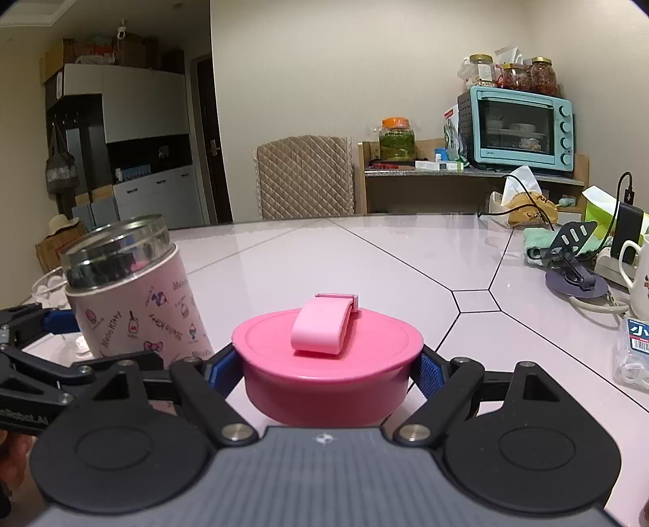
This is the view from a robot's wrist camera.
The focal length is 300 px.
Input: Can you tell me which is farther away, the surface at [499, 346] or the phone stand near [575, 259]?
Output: The phone stand near [575, 259].
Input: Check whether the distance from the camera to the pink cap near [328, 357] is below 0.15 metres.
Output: Yes.
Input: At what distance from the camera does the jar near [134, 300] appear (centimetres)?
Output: 13.6 centimetres.
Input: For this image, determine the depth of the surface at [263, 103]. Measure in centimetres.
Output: 127.7 centimetres.
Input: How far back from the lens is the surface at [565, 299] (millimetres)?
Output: 253 millimetres.
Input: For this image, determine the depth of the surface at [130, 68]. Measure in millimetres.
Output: 1779 millimetres.
